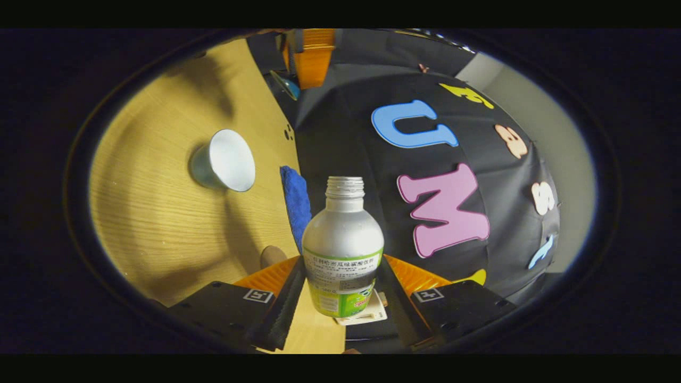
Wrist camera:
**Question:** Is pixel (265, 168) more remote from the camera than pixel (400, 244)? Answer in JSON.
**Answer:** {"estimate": false}

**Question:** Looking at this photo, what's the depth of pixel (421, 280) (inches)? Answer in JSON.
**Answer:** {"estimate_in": 3.5}

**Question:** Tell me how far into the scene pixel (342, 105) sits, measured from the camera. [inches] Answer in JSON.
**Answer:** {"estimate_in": 21.9}

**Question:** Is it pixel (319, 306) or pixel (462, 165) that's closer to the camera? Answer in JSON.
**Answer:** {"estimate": "pixel (319, 306)"}

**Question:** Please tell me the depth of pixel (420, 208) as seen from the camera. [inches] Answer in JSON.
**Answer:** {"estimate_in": 19.9}

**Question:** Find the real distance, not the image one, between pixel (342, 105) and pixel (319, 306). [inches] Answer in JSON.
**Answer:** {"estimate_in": 26.2}

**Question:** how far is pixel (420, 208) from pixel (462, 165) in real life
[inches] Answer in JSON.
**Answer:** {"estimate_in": 9.6}

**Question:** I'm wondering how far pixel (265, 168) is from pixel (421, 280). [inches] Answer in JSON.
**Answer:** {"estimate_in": 12.3}

